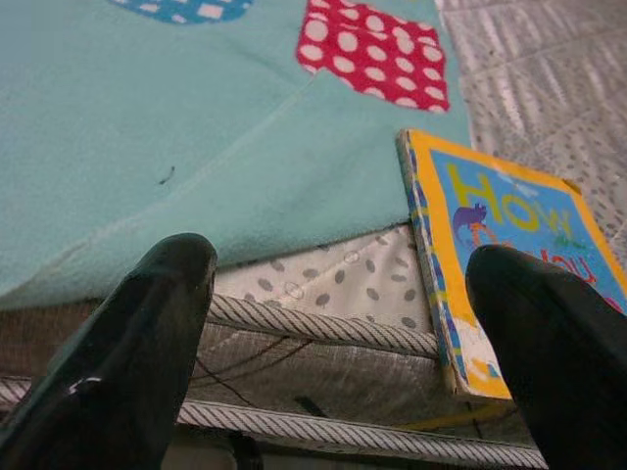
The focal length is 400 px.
what is distance of pixel x=499, y=145 to the camera
Report lengths in cm. No need to be exact. Tell me briefly.
About 35 centimetres.
Between pixel x=311, y=305 and pixel x=179, y=223, what's the distance in cm? No need to be exact. Tell me briefly.
approx 7 centimetres
depth from camera for pixel x=442, y=421
Report lengths in cm. No need to be exact. Answer in a sentence.
It's roughly 23 centimetres from the lens.
Tell me the distance from the viewpoint to pixel x=461, y=43. Report lengths in cm. No need to be exact. Tell me briefly.
43 centimetres or so.
